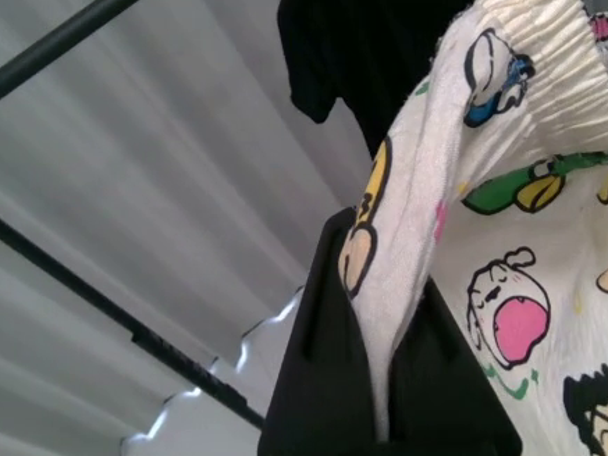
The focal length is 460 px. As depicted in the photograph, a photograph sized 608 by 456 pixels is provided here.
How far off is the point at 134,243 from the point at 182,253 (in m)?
0.15

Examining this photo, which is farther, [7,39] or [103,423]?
[103,423]

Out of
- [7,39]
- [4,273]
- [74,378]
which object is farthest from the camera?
[74,378]

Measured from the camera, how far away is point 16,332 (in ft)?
4.15

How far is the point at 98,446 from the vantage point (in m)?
1.51

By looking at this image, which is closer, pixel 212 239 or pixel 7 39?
pixel 7 39

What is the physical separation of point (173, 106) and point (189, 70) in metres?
0.10

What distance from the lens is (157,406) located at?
5.268 ft

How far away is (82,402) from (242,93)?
1.09 metres

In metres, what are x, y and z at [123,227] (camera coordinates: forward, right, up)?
(1.275, -0.500, 0.000)

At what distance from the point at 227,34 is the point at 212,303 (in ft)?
2.78

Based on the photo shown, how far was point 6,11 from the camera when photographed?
3.093 ft

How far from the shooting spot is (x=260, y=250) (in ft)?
5.00

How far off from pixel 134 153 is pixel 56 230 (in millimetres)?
280

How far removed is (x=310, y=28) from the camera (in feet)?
2.54

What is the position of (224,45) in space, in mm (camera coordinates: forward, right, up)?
(1176, -201, 469)

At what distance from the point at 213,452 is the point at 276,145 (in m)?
0.97

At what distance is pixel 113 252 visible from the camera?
1.29 m

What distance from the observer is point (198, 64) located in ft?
3.85

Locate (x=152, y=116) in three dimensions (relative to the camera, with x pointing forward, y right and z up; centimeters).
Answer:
(118.1, -38.7, 28.7)

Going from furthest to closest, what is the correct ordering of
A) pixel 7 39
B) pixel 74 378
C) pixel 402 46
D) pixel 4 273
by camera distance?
pixel 74 378
pixel 4 273
pixel 7 39
pixel 402 46

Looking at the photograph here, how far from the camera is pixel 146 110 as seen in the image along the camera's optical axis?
1170 millimetres

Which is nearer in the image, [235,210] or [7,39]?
[7,39]
